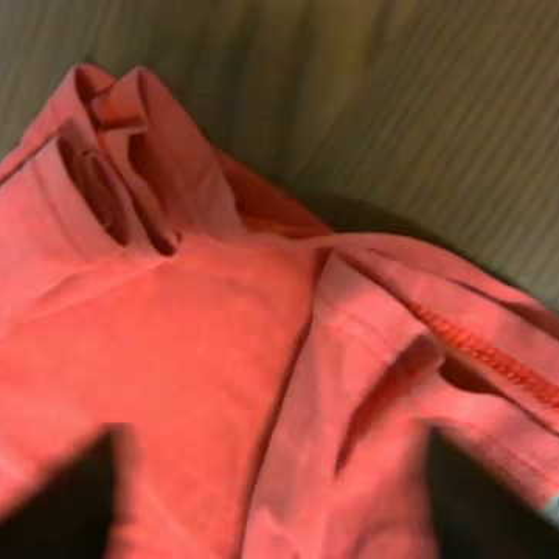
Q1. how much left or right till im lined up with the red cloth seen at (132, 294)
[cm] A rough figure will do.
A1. left by 5

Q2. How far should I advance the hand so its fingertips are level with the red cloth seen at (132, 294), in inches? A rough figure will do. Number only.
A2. 4

